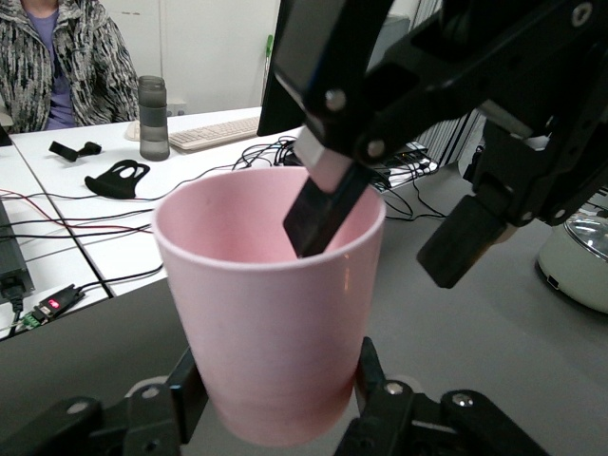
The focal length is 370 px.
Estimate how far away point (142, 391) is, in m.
0.11
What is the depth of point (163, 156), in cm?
102.7
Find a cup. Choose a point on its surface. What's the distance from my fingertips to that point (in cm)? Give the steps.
Where the fingertips would meet: pixel (283, 371), depth ≈ 16.4 cm
Cup: pixel (273, 320), depth ≈ 9.3 cm
Ahead = object depth - fingertip depth = 9.3 - 16.4 = -7.1 cm
Right of the fingertips ≈ 0.2 cm
Down from the fingertips ≈ -4.0 cm
Straight-line distance = √(ahead² + right² + down²) = √((-7.1)² + 0.2² + (-4.0)²) = 8.2 cm
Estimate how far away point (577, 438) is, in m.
0.58
